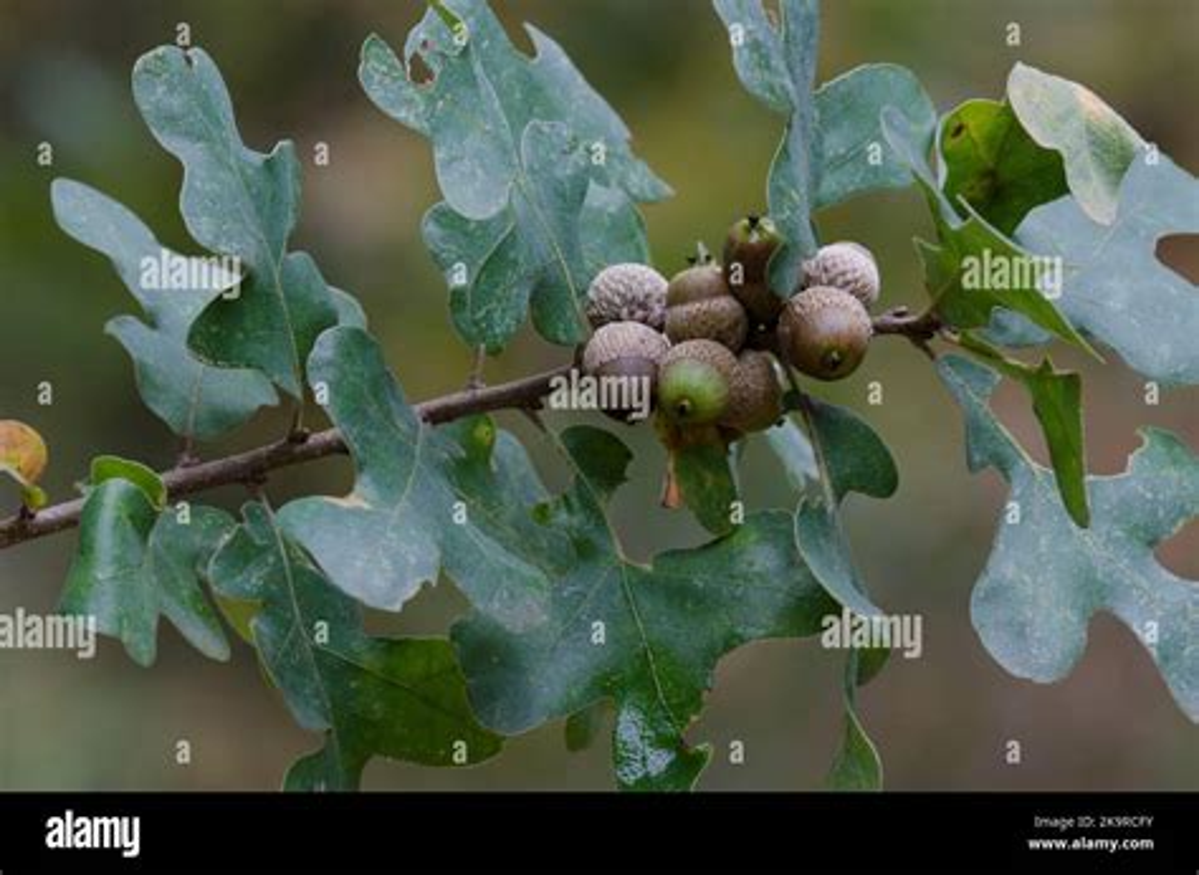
Question: Would you mind estimating how wide the brown acorn cap at (626, 357) is? I need it in m.
Answer: About 0.015 metres.

Question: Can you estimate how far the lobed leaf at (633, 625) is from the brown acorn cap at (626, 357)? I need it in m.
Answer: About 0.043 metres.

Question: how long the acorn at (752, 266) is? I need it in m.
Answer: About 0.017 metres.

Question: Does the lobed leaf at (633, 625) surpass 0.09 metres in width?
Answer: No.

